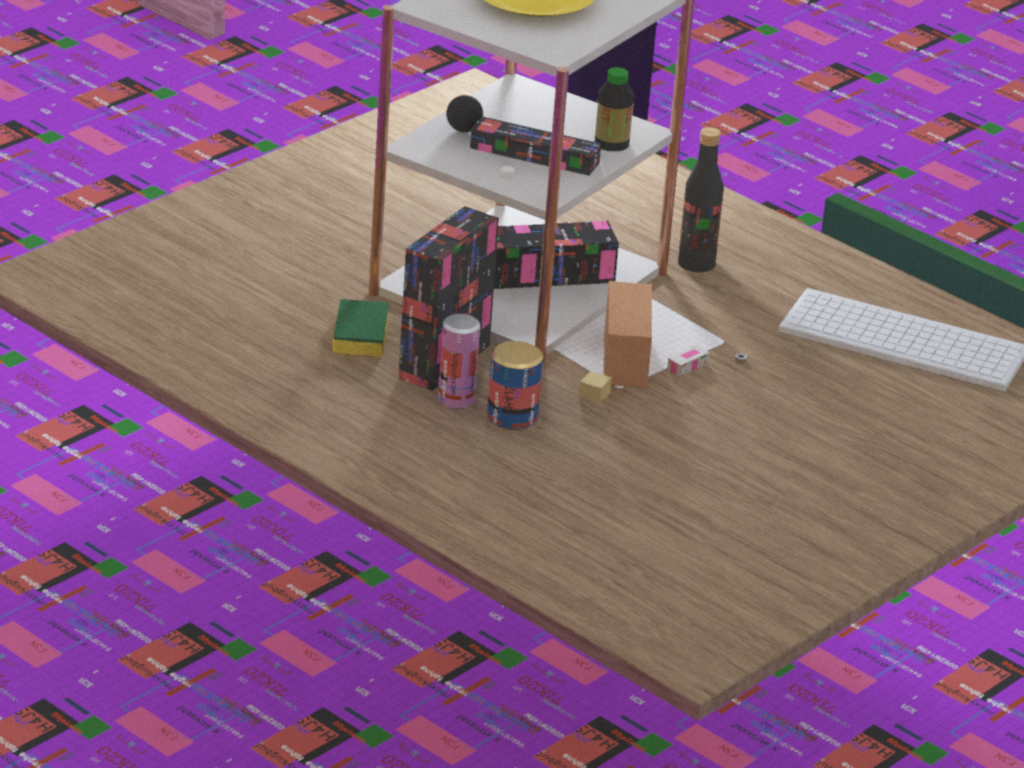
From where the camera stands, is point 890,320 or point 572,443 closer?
point 572,443

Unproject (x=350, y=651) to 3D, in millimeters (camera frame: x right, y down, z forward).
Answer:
(-272, 451, 5844)

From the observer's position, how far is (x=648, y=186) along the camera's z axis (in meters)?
5.642

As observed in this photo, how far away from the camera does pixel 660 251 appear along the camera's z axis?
5.371m

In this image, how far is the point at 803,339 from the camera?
5251 millimetres

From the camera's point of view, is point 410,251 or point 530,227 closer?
point 410,251

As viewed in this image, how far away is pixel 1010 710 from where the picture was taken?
5.822 metres

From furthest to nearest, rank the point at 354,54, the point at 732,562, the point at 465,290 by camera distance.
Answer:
1. the point at 354,54
2. the point at 465,290
3. the point at 732,562

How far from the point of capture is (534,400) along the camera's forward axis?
496.2cm

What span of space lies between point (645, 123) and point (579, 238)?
202 millimetres

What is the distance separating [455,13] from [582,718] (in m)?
1.306

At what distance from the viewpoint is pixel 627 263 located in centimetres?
538.6

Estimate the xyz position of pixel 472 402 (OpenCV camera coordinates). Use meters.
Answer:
(-0.057, 0.027, 5.020)

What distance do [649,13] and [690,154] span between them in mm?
2414

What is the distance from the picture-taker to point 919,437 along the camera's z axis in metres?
5.031

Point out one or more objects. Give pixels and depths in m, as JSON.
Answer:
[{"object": "ball", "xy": [464, 112], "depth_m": 5.184}, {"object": "box", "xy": [688, 360], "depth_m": 5.135}]

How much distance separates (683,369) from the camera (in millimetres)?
5132

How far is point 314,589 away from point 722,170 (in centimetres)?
183.1
